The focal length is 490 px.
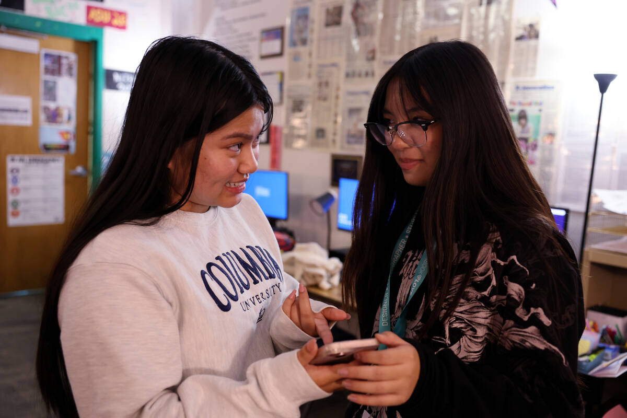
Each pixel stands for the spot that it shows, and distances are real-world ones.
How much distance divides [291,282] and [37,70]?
4136 mm

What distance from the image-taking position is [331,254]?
122 inches

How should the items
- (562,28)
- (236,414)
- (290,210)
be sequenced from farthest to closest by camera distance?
(290,210) → (562,28) → (236,414)

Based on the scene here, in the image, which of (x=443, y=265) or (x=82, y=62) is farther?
(x=82, y=62)

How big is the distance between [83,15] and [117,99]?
30.6 inches

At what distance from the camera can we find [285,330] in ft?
3.38

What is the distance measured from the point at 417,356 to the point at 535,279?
24cm

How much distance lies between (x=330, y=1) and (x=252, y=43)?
98 centimetres

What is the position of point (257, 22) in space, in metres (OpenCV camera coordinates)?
(-0.48, -1.58, 4.15)

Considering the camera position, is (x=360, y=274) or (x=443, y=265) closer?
(x=443, y=265)

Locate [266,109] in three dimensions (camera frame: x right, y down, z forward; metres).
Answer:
(-0.10, -0.22, 1.08)

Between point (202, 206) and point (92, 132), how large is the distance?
4150mm

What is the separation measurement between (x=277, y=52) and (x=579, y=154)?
8.12 feet

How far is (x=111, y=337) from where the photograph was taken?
30.8 inches

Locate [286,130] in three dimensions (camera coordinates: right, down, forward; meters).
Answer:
(-0.22, -0.63, 3.94)

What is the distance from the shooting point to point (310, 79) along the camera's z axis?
3.70m

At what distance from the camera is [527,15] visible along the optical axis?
2447 mm

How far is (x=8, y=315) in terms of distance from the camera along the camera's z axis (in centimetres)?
401

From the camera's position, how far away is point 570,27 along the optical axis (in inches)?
91.5

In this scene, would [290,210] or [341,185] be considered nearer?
[341,185]

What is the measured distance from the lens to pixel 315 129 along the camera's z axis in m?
3.67

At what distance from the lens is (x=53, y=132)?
4492mm

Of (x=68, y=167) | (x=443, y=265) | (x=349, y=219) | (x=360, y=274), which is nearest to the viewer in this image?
(x=443, y=265)
